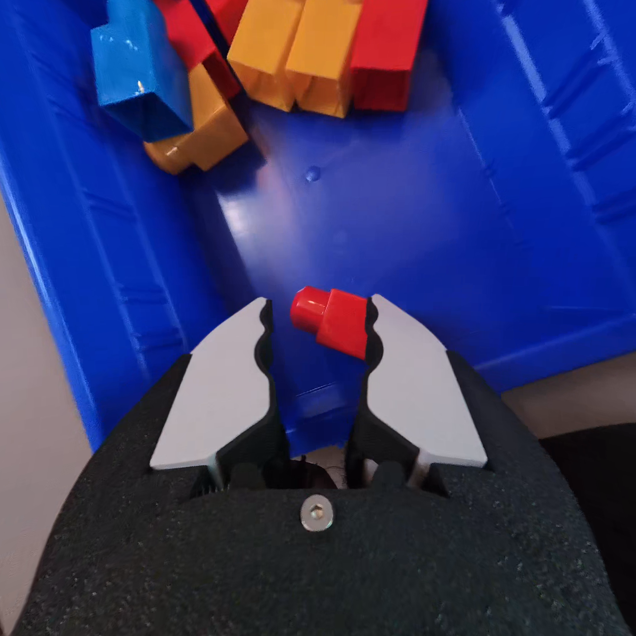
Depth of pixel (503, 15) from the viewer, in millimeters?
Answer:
about 115 mm
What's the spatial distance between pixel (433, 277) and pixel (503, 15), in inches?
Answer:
about 4.5 in
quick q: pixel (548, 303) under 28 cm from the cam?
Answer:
yes
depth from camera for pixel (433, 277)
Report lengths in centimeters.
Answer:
about 17.0 cm
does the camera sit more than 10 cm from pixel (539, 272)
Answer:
yes
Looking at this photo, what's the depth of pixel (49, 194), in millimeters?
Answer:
about 113 mm
